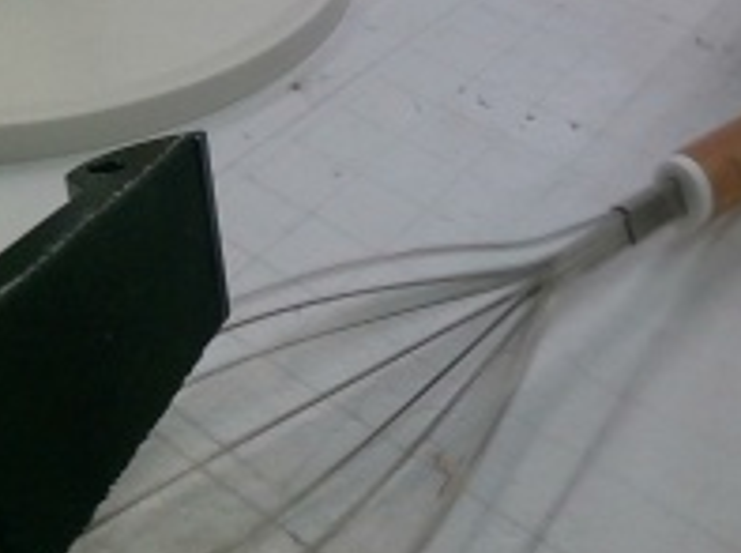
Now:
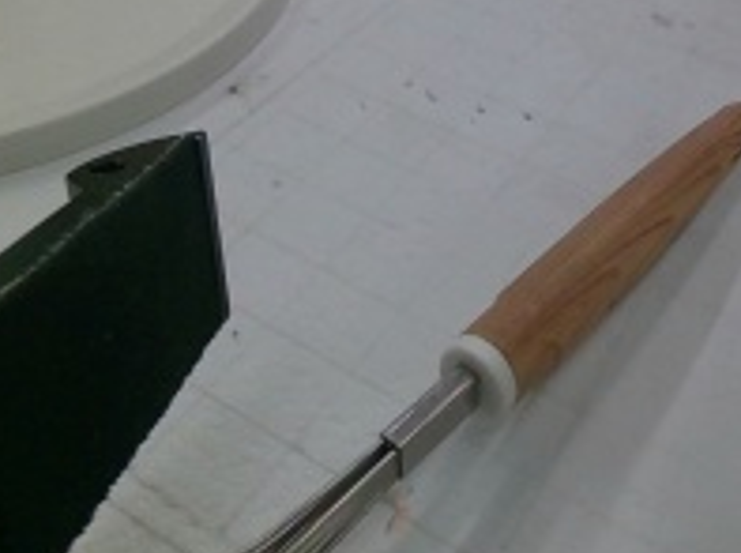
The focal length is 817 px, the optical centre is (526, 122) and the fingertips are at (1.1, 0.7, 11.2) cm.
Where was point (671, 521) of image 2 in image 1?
[711, 503]
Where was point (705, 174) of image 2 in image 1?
out of view
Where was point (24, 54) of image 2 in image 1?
[104, 42]
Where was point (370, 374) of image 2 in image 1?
[425, 351]
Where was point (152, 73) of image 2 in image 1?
[223, 65]
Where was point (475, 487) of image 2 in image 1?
[524, 461]
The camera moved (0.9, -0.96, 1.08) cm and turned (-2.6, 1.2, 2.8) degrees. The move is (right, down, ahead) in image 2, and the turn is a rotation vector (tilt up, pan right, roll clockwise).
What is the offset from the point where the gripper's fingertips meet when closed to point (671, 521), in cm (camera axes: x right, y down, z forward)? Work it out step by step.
Same point in image 1: (711, 503)
Lens distortion: small
With the camera's turn undone = (711, 503) rotated by (2.6, -1.2, -2.8) degrees = (707, 448)
Shift in y = 448 - 521 = -73 px
Pixels from centre = 448 - 122 = 326 px
Depth = (focal length * move down - pixels from centre * move ahead) / shift = (817 * (-0.96) - 326 * 1.08) / (-73) = (-784.32 - 352.08) / (-73) = -1136.4 / (-73) = 15.6 cm
Right of the camera = (x - centre x) * depth / focal length = (671 - 526) * 15.6 / 817 = 2.8 cm
Down from the camera = (y - centre y) * depth / focal length = (521 - 122) * 15.6 / 817 = 7.6 cm
Offset = (right, down, depth) - fingertips = (2.8, 7.6, 15.6) - (1.1, 0.7, 11.2) = (1.7, 6.9, 4.4) cm
If I closed now, would that point be between the fingertips? no
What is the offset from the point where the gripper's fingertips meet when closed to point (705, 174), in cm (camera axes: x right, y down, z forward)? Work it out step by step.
Same point in image 1: out of view, so can't triangulate
Depth ≈ 21.0 cm
Right of the camera = (x - centre x) * depth / focal length = (705 - 526) * 21.0 / 817 = 4.6 cm
Down from the camera = (y - centre y) * depth / focal length = (174 - 122) * 21.0 / 817 = 1.3 cm
Offset = (right, down, depth) - fingertips = (4.6, 1.3, 21.0) - (1.1, 0.7, 11.2) = (3.5, 0.6, 9.8) cm
If I closed now, would that point be between the fingertips? no
